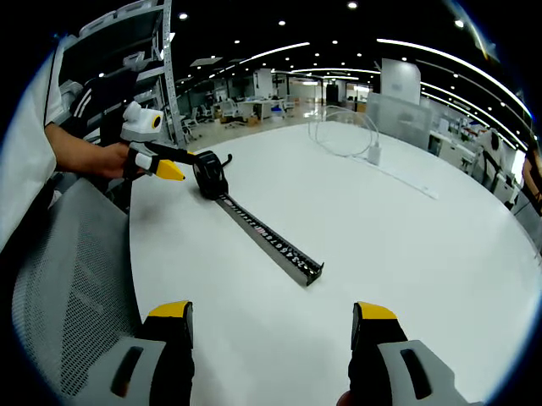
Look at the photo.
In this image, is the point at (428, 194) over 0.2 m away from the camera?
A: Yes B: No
A
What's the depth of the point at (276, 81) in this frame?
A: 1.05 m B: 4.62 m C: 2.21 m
B
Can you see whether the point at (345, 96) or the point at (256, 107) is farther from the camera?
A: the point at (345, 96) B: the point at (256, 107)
A
